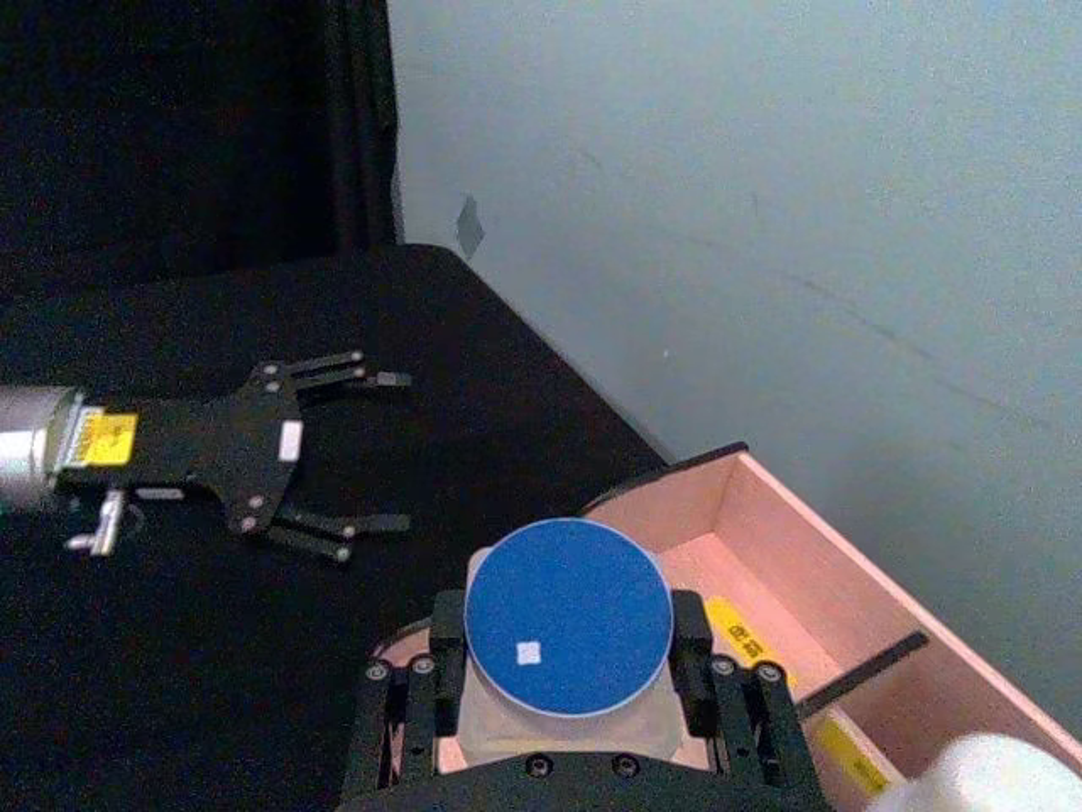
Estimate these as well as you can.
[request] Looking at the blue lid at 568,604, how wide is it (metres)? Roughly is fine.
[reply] It measures about 0.05 metres.
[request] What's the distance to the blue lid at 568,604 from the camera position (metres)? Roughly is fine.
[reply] Its depth is about 0.15 metres.
